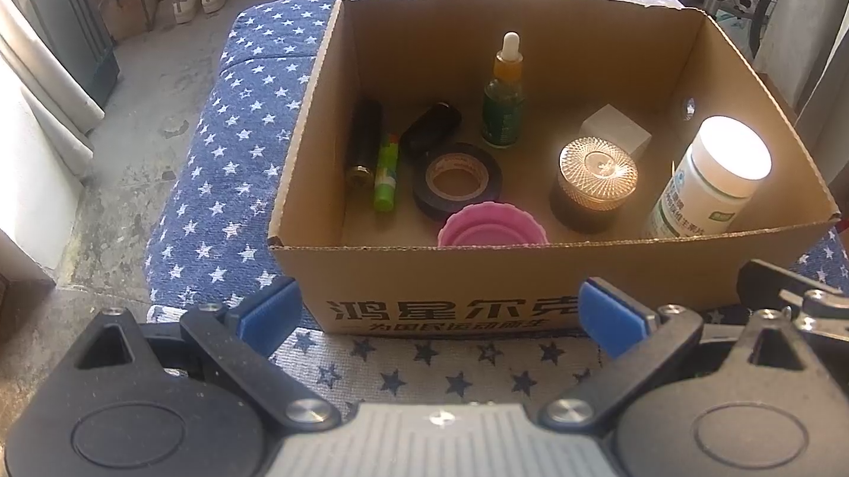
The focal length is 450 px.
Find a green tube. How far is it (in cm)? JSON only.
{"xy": [387, 174], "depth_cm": 33.4}
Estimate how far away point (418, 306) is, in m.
0.230
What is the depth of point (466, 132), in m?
0.378
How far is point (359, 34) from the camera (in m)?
0.346
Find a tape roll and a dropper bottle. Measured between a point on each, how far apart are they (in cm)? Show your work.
Tape roll: at (457, 180), depth ≈ 34.2 cm
Dropper bottle: at (503, 102), depth ≈ 33.5 cm
Offset in the image plane ≈ 6.9 cm
Depth offset = 34.2 - 33.5 = 0.7 cm
Straight-line distance = sqrt(offset in the image plane^2 + depth offset^2) = sqrt(6.9^2 + 0.7^2) = 6.9 cm
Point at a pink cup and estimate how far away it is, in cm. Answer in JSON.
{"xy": [490, 228], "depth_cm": 29.8}
